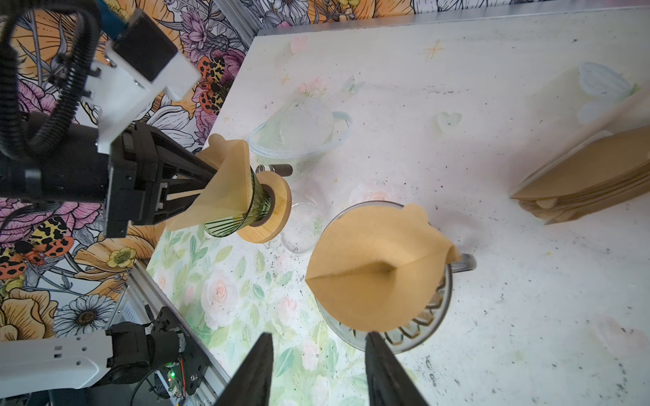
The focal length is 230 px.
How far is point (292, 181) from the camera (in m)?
0.468
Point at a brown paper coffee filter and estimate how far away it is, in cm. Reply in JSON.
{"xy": [380, 257], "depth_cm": 22.3}
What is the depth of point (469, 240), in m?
0.303
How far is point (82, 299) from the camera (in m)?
0.597
